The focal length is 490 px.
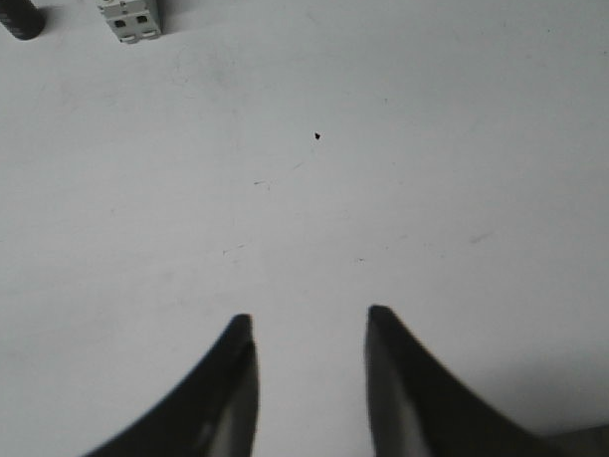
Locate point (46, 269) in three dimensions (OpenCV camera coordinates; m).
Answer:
(-0.182, 0.029, 0.351)

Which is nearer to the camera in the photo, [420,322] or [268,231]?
[420,322]

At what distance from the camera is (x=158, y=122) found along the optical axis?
0.382 meters

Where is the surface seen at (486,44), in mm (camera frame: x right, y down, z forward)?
(143, -145, 384)

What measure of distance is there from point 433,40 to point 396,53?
0.104ft

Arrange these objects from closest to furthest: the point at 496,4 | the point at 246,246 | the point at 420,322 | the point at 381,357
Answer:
the point at 381,357
the point at 420,322
the point at 246,246
the point at 496,4

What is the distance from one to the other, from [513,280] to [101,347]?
277 mm

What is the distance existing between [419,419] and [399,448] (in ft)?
0.049

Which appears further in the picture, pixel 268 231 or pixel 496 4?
pixel 496 4

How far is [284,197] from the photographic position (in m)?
0.355

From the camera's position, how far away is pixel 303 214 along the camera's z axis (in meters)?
0.350

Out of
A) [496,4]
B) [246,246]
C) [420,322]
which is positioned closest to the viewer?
[420,322]

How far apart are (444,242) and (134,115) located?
0.254 metres

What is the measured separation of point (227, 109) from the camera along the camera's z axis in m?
0.381

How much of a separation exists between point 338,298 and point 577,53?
0.265 metres

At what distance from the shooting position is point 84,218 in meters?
0.361

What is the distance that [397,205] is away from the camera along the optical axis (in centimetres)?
34.7

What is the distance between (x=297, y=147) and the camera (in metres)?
0.366

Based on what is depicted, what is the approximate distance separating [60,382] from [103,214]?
0.383 feet

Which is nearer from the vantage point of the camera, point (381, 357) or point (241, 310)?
point (381, 357)

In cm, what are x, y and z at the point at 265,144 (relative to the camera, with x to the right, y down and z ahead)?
(-3.0, -6.3, 36.9)

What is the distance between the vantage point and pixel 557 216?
33.7 cm

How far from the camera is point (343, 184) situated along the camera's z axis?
1.165 feet
